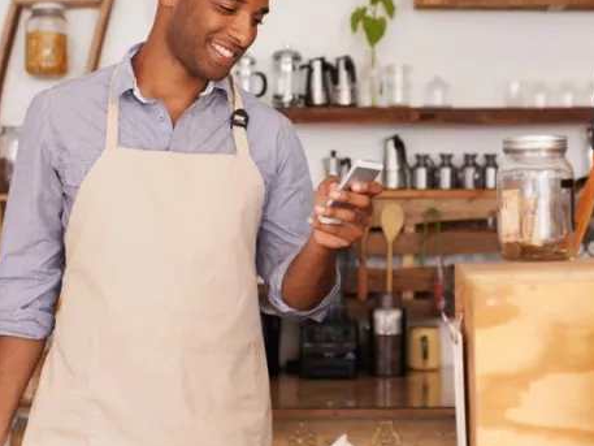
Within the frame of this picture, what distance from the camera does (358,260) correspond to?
162 inches

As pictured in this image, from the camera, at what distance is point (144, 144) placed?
7.23ft

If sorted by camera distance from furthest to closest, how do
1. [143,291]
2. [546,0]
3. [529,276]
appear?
1. [546,0]
2. [143,291]
3. [529,276]

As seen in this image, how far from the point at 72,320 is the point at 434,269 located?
2.10 metres

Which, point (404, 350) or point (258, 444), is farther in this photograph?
point (404, 350)

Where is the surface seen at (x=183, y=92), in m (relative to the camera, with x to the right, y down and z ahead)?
(-0.21, -0.25, 2.23)

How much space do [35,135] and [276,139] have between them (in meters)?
0.45

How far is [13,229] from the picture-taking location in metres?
2.19

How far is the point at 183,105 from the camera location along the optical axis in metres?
2.23

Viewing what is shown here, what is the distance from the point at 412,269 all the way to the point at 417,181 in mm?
309

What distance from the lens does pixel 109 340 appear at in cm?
212

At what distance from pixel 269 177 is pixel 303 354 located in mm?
1732

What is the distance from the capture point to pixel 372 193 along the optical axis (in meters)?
1.64

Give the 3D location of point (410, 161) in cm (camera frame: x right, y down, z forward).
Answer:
(41, -22, 416)

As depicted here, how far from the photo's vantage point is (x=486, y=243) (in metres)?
4.03

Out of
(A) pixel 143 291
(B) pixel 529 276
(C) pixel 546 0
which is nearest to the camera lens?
(B) pixel 529 276

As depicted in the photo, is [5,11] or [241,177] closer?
[241,177]

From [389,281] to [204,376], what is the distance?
76.5 inches

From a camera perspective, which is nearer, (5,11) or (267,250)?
(267,250)

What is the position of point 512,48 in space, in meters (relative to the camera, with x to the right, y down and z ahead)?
(0.78, -0.63, 4.14)

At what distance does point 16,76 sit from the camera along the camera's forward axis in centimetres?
427

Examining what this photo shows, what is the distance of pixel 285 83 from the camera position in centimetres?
401

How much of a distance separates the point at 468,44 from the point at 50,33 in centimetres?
148
